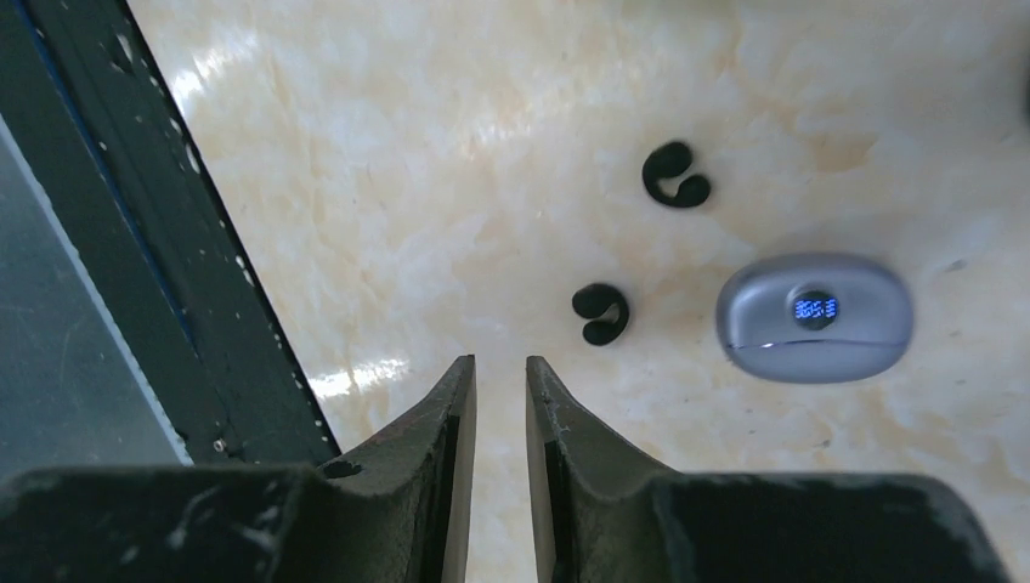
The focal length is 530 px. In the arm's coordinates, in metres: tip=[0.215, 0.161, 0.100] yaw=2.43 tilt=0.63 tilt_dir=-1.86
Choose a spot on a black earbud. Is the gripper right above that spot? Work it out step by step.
Black earbud: at (599, 300)
Spot straight below the gripper: (564, 283)
Gap right in the picture ≈ 0.016 m
Gap up in the picture ≈ -0.005 m
Picture right, in the arm's axes = (cos(yaw), sin(yaw)) = (cos(2.43), sin(2.43)) = (-0.757, 0.653)
Picture up, in the arm's axes = (-sin(yaw), cos(yaw)) = (-0.653, -0.757)
Move = gap right · picture right + gap up · picture up = 0.016 · (-0.757, 0.653) + (-0.005) · (-0.653, -0.757) = (-0.009, 0.014) m
Goal = tip + move = (0.215, 0.161) + (-0.009, 0.014) = (0.206, 0.175) m
Length of the move = √((-0.009)² + 0.014²) = 0.017 m
Lined up (within 0.02 m)? 0.017 < 0.02, so yes
